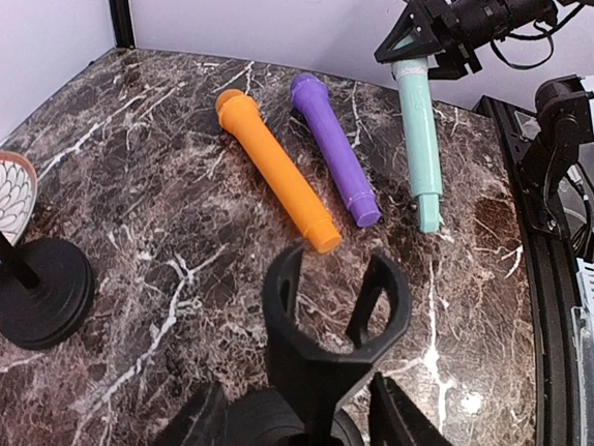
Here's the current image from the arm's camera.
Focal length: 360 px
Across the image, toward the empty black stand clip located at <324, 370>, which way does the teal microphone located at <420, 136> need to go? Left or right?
left
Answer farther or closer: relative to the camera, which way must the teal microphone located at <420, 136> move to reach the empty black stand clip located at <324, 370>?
closer
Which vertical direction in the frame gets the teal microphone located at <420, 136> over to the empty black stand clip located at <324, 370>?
down
